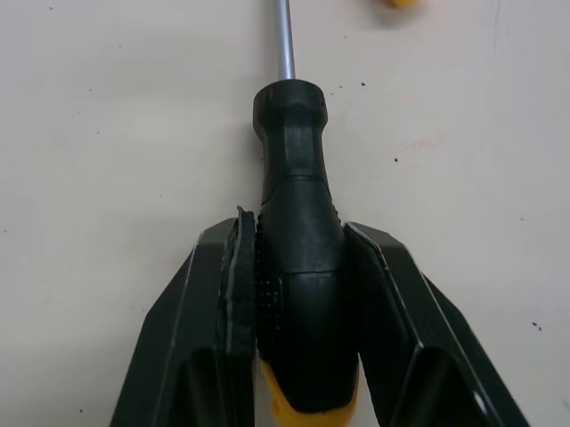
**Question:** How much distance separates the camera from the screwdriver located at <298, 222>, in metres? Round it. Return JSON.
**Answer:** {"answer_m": 0.08}

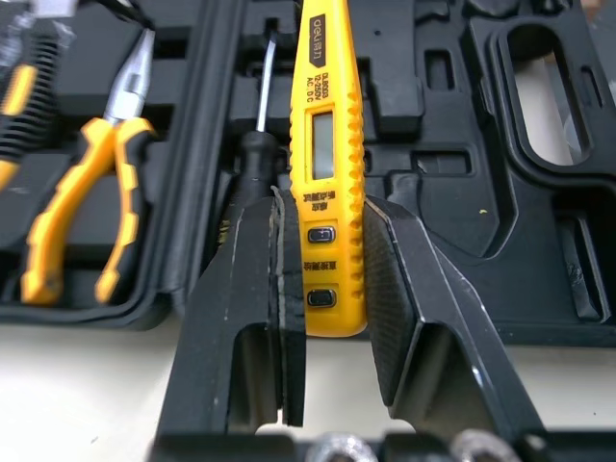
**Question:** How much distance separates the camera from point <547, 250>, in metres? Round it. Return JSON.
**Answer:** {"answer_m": 0.14}

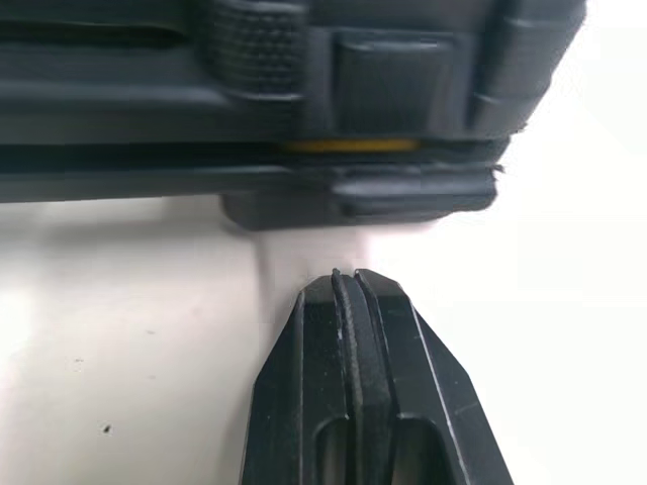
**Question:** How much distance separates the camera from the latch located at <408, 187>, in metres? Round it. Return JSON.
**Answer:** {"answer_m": 0.08}

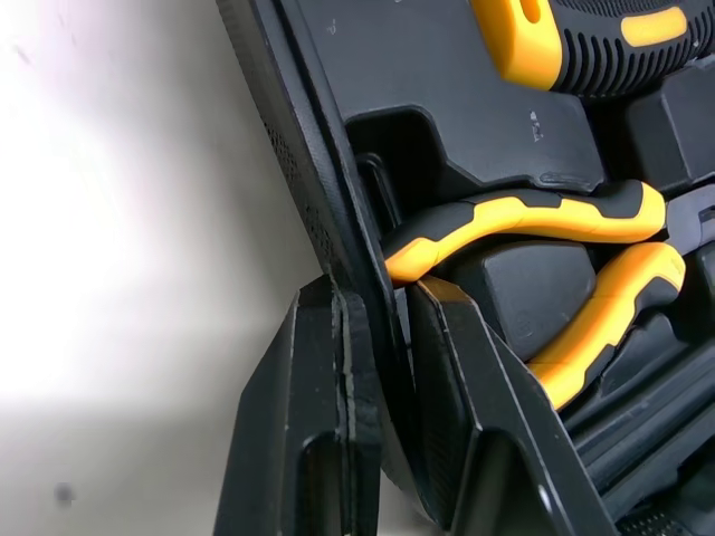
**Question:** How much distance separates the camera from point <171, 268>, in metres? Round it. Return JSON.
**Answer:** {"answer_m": 0.10}

